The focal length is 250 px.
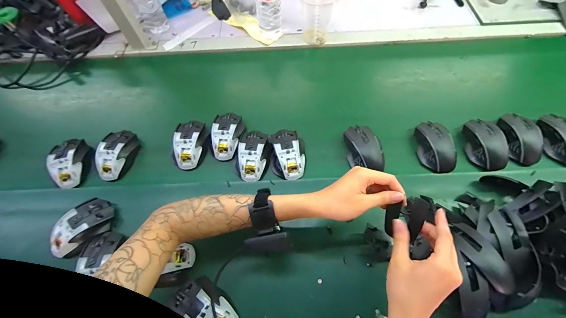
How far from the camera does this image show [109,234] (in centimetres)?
47.3

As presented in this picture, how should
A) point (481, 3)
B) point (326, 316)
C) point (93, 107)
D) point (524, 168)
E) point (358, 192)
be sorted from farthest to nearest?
point (481, 3) → point (93, 107) → point (524, 168) → point (326, 316) → point (358, 192)

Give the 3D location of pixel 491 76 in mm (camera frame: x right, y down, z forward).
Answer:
(534, -212, 650)

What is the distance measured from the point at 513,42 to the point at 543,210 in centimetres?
53.0

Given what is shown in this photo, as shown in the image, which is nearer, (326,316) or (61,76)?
(326,316)

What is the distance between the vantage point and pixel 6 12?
2.428 ft

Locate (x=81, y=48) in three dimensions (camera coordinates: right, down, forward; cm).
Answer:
(-58.7, -32.2, 74.0)

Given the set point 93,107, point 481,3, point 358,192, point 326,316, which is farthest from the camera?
point 481,3

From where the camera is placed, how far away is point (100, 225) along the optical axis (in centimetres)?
47.3

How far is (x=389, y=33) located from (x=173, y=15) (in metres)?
0.666

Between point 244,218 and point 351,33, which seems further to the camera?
point 351,33

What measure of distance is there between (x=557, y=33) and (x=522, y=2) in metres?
0.145

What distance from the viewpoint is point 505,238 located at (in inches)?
16.26

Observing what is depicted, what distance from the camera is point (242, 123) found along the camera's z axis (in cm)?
58.5

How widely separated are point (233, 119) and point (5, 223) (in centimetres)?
50.6

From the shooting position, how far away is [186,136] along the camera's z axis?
0.553 m

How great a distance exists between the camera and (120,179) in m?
0.556

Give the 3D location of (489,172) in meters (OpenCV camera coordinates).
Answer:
(0.408, 0.027, 0.501)

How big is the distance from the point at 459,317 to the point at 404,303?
0.160m

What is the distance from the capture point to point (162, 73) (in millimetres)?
711

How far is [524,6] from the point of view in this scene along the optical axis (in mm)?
748

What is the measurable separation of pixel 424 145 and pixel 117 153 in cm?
65.7

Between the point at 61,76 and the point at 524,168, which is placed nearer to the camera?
the point at 524,168
